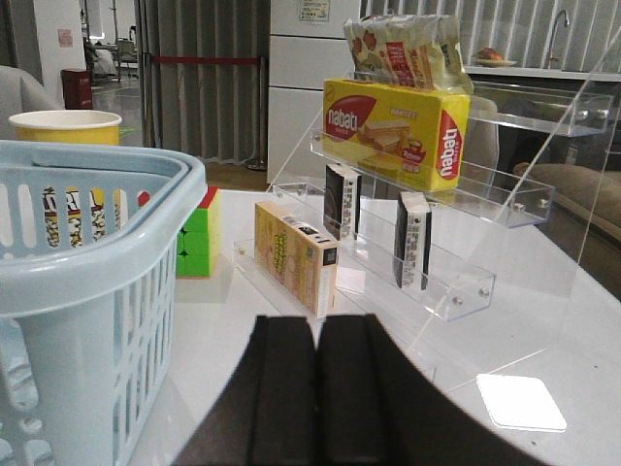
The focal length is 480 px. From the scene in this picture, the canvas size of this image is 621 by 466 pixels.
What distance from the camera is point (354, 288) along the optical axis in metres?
0.575

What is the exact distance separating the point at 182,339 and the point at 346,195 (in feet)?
0.711

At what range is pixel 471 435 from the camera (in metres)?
0.074

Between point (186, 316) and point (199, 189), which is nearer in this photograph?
point (199, 189)

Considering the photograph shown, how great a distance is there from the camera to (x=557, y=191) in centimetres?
39.5

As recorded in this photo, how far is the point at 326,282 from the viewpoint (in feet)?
1.591

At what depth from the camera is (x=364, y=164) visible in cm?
53.8

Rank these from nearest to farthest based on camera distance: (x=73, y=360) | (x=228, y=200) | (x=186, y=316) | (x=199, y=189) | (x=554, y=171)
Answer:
1. (x=73, y=360)
2. (x=199, y=189)
3. (x=554, y=171)
4. (x=186, y=316)
5. (x=228, y=200)

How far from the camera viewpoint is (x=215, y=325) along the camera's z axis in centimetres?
48.9

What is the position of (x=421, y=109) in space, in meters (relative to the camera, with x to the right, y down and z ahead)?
(0.107, -0.105, 0.448)

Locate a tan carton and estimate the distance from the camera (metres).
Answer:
(296, 254), 0.512 metres

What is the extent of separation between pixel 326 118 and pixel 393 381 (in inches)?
20.52

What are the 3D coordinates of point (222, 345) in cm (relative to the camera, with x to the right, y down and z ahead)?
(-8.1, 11.8, 45.9)

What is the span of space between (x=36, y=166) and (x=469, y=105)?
14.83 inches

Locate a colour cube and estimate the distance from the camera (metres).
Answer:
[196,239], 0.562 metres

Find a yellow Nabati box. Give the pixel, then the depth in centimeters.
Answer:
(393, 132), 48.6 centimeters

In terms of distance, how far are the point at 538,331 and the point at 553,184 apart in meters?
0.188

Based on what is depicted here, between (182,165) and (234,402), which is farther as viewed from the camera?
(182,165)

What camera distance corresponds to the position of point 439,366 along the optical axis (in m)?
0.445

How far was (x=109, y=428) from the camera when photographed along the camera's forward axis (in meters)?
0.267
